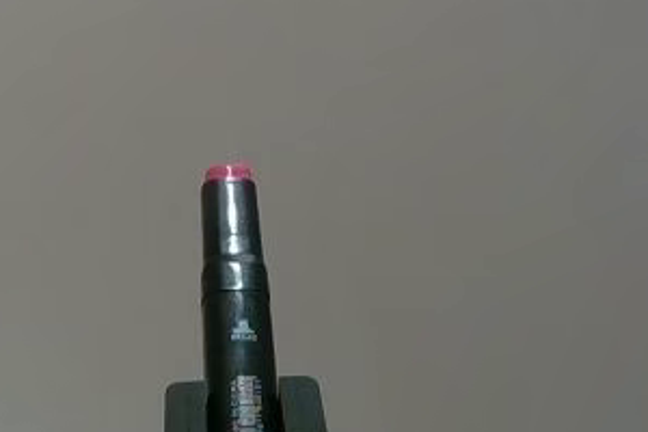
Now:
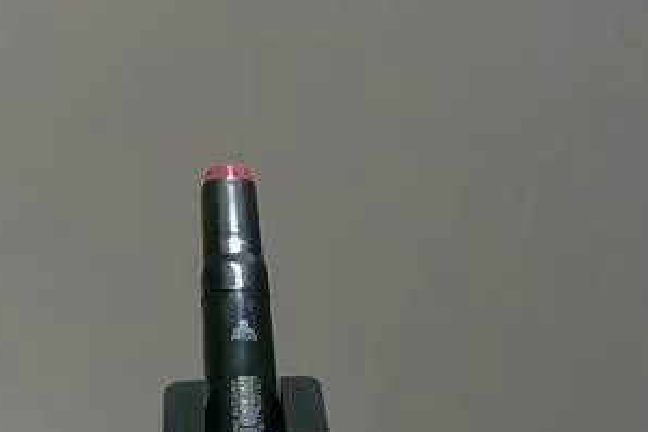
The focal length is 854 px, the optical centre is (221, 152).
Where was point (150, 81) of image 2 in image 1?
[90, 127]
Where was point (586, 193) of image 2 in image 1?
[477, 237]
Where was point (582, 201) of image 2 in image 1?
[473, 244]
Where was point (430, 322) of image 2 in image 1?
[344, 353]
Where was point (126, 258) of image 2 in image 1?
[71, 292]
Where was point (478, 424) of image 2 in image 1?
out of view
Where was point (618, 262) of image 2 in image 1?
[505, 299]
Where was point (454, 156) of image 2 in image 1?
[362, 202]
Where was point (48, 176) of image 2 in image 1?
out of view
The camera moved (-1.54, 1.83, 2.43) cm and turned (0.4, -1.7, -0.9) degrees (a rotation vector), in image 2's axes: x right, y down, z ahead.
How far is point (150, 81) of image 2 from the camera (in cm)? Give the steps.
Match in image 1: (90, 127)
Lens distortion: small
Without the rotation = (90, 127) rotated by (-0.4, 1.7, 0.9) degrees = (116, 131)
Parallax in y = 131 − 81 = 50 px
Pixels from centre = 131 − 152 = -21 px
Depth = (focal length × move down − pixels from centre × move ahead) / parallax = (854 × 1.83 − (-21) × 2.43) / 50 = (1562.82 − (-51.03)) / 50 = 1613.85 / 50 = 32.3 cm
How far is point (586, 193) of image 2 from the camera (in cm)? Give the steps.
Match in image 1: (477, 237)
Lens distortion: small
Without the rotation = (477, 237) rotated by (-0.4, 1.7, 0.9) degrees = (504, 248)
Parallax in x = 504 − 586 = -82 px
Pixels from centre = 504 − 221 = 283 px
Depth = (focal length × move right − pixels from centre × move ahead) / parallax = (854 × (-1.54) − 283 × 2.43) / (-82) = (-1315.16 − 687.69) / (-82) = -2002.85 / (-82) = 24.4 cm
